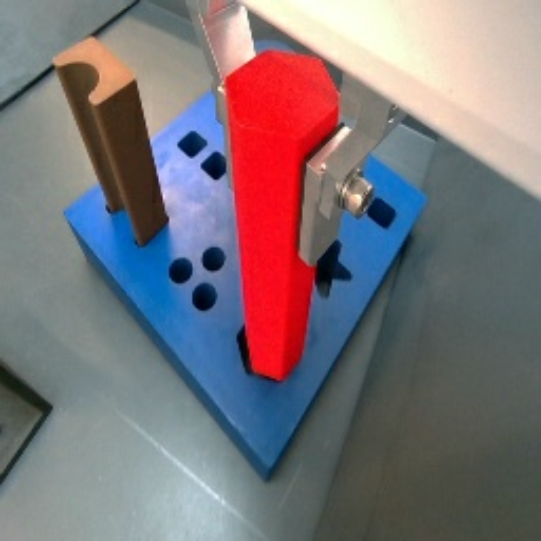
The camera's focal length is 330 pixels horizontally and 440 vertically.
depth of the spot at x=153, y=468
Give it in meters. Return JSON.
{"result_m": 0.244}
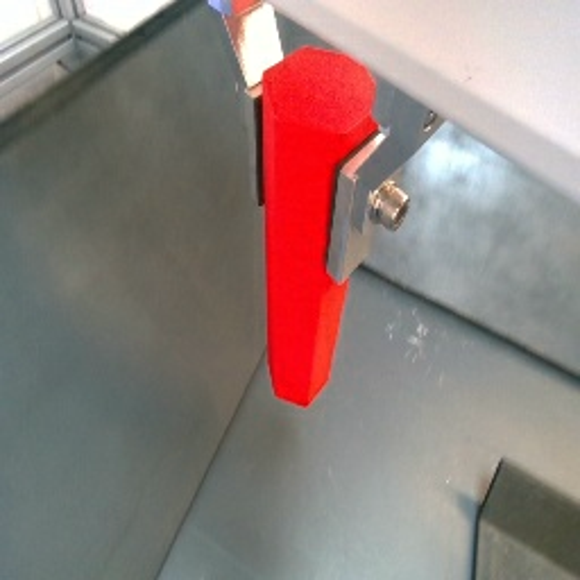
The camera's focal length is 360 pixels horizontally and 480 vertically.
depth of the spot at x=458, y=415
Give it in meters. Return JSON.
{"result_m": 0.327}
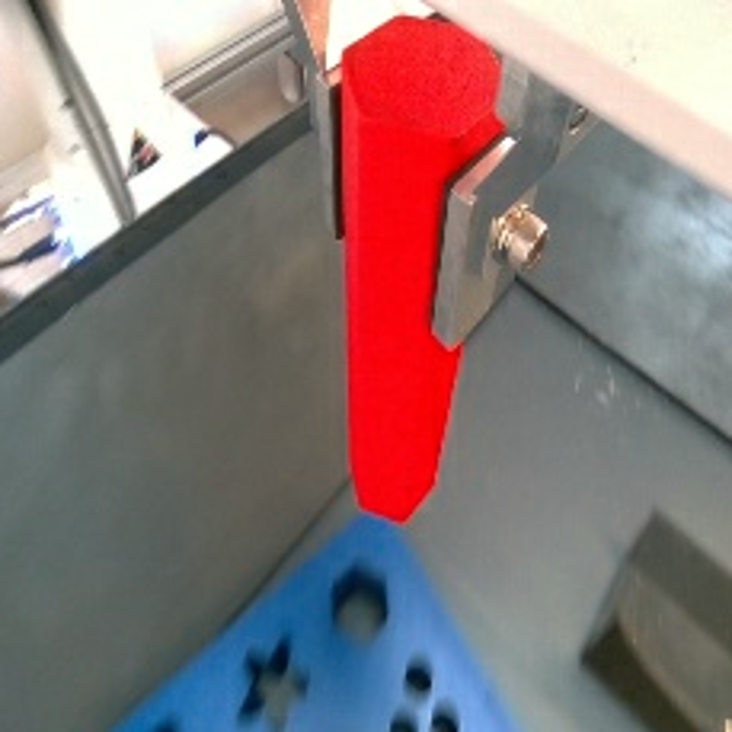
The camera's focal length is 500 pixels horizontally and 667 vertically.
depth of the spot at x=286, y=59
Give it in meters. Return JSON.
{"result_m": 0.953}
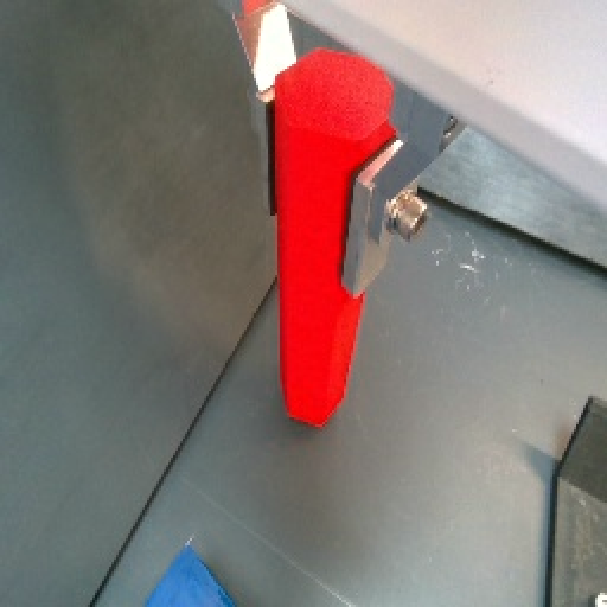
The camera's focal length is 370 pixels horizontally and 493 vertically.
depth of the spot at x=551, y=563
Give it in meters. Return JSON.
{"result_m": 0.201}
